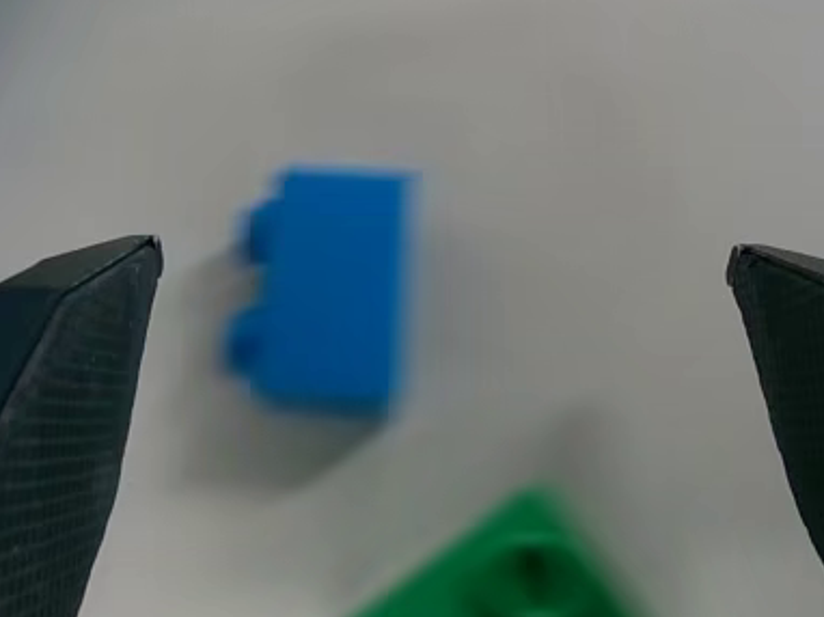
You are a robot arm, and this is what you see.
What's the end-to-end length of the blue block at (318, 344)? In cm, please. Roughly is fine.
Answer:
3 centimeters
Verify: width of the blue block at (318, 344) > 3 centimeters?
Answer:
no
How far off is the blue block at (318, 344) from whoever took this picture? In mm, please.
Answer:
110 millimeters
